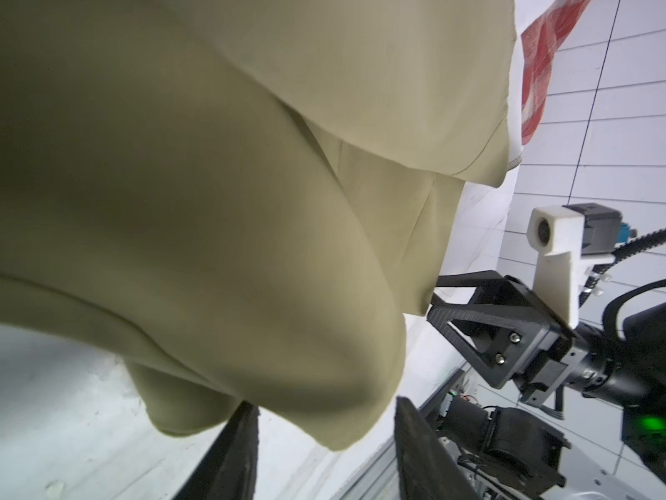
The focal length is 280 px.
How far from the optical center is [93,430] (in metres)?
0.098

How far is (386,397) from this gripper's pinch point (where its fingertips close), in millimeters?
40

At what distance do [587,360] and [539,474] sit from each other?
20.9cm

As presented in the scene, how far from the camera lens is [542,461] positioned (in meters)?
0.365

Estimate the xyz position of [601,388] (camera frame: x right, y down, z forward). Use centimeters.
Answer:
(22.0, 10.7, 24.3)

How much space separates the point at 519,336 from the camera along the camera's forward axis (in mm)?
220

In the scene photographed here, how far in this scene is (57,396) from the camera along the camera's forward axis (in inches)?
3.47

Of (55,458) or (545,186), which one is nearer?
(55,458)

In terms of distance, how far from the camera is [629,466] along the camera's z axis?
22.60 inches

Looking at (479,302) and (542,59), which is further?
(542,59)

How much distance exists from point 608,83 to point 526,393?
0.648m

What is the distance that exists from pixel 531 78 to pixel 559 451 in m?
0.436

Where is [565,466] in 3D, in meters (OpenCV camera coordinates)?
(0.290, 0.254, 0.368)

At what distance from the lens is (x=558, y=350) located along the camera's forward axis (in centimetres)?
21.9

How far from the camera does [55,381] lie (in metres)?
0.087

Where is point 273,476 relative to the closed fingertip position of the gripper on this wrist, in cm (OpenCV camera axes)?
(-3.6, 9.3, 9.3)

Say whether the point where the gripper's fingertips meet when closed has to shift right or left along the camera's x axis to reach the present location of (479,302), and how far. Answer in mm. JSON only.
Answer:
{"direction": "right", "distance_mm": 142}

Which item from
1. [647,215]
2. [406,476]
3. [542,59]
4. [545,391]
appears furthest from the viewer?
[647,215]

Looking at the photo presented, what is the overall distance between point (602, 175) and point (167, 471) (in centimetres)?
78.9

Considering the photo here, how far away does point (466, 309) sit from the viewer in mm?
228

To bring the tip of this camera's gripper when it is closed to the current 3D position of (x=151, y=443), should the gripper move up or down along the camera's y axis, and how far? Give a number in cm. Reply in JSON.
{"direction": "down", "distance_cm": 2.8}

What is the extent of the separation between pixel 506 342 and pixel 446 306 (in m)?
0.052

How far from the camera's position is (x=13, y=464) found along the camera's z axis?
0.271 feet

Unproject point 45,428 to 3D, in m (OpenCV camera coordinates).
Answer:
(-0.095, 0.055, 0.087)

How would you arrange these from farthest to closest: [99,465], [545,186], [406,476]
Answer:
[545,186] → [99,465] → [406,476]

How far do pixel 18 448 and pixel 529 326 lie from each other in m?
0.277

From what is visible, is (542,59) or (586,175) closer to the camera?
(542,59)
